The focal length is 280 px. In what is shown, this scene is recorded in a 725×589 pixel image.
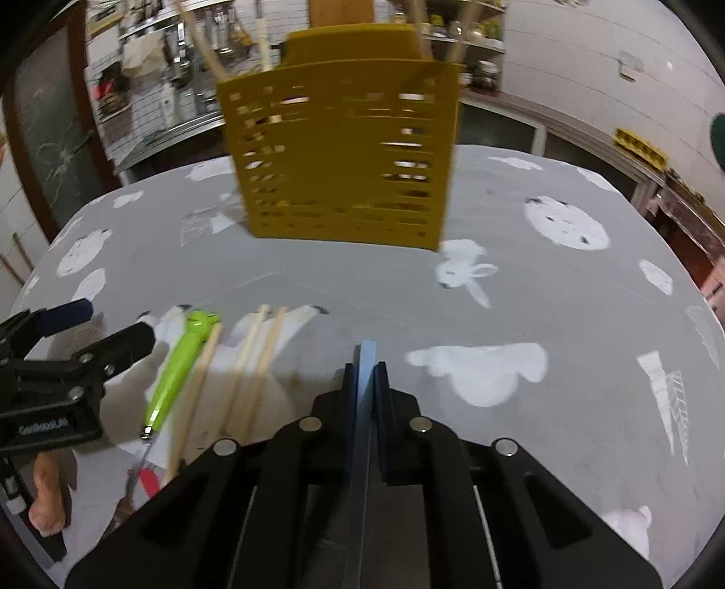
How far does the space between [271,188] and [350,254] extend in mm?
76

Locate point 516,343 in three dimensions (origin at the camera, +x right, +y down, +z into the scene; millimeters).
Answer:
(88, 26, 142)

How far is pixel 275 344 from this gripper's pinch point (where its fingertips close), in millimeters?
54

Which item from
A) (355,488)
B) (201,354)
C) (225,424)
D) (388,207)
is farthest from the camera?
(388,207)

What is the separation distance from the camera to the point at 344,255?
196 millimetres

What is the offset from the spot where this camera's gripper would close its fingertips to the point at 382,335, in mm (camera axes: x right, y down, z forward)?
(9, -16, 22)

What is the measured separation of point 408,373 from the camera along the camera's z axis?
0.135 metres

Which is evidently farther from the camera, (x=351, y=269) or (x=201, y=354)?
(x=351, y=269)

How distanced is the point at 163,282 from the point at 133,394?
0.100 m

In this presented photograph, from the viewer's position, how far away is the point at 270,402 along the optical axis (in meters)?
0.126

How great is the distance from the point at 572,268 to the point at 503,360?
119mm

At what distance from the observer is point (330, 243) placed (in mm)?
206

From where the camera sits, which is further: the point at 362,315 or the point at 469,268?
the point at 469,268

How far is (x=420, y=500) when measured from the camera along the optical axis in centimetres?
9.4

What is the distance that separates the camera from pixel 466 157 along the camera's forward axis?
0.310 m

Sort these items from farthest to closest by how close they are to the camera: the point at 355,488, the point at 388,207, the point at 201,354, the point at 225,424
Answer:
the point at 388,207, the point at 201,354, the point at 225,424, the point at 355,488

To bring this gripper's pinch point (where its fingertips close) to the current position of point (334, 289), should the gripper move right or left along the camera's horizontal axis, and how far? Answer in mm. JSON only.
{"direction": "left", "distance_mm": 19}

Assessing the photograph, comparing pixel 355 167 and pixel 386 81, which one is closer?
pixel 386 81

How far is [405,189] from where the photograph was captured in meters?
0.169

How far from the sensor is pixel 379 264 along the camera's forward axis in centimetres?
18.8

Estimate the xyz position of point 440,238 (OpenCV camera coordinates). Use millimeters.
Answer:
(55, -42, 191)

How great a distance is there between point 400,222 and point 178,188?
1.041 feet

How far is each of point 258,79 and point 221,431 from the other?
0.648 ft

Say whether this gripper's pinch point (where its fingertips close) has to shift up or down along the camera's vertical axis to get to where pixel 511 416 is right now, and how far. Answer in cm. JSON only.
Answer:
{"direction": "down", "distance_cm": 2.2}

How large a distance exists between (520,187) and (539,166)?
0.355ft

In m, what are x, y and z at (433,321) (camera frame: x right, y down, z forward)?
(0.040, 0.014, 0.156)

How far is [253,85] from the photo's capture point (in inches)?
4.90
